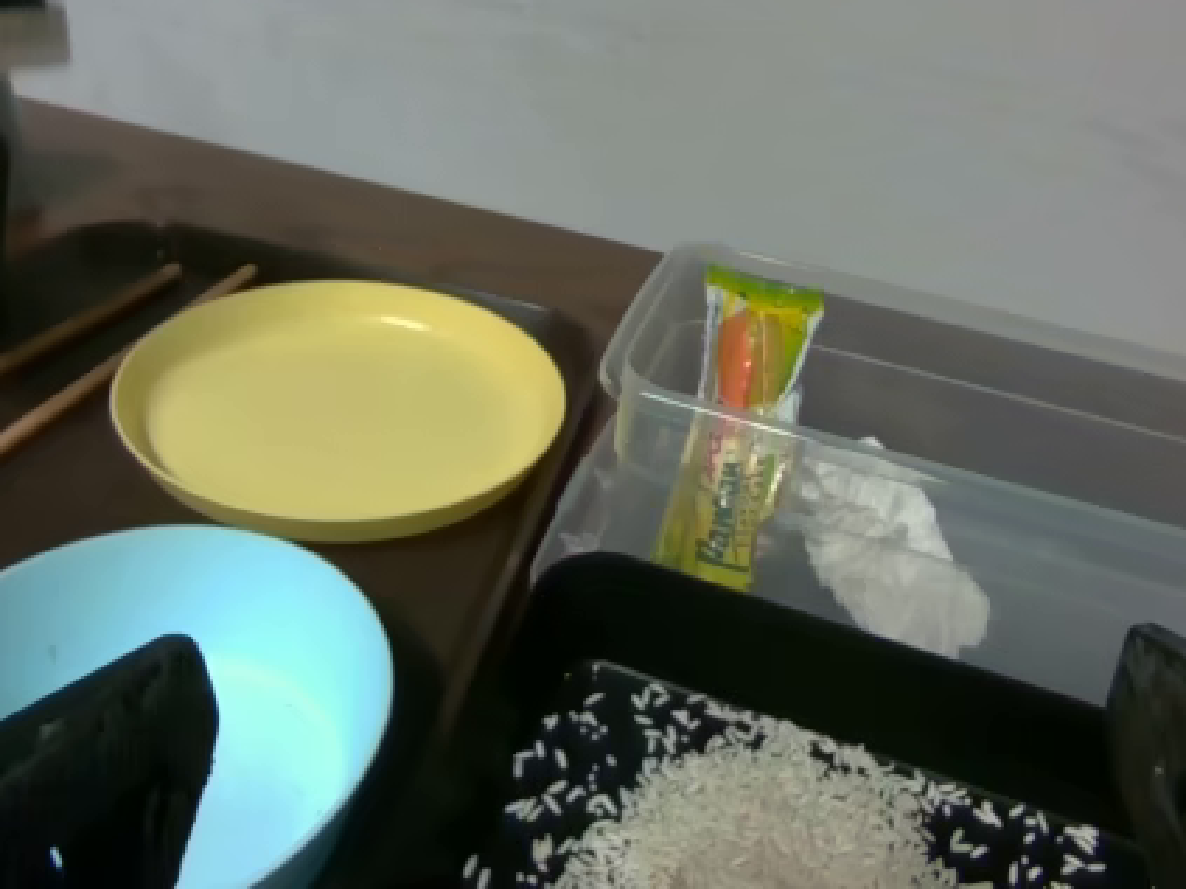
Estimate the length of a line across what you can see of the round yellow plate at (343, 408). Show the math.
Real size ≈ 18.0 cm
Edges: (113, 410), (562, 410)
Apparent size = 562 - 113 = 449 px
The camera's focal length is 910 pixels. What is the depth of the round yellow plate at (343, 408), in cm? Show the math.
Depth = focal length · real size / apparent size = 910 · 18.0 / 449 = 36.5 cm
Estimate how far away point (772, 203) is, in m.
0.588
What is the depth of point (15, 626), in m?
0.239
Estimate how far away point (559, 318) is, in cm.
50.1
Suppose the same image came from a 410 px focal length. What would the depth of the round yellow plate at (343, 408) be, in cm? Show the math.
Depth = focal length · real size / apparent size = 410 · 18.0 / 449 = 16.4 cm
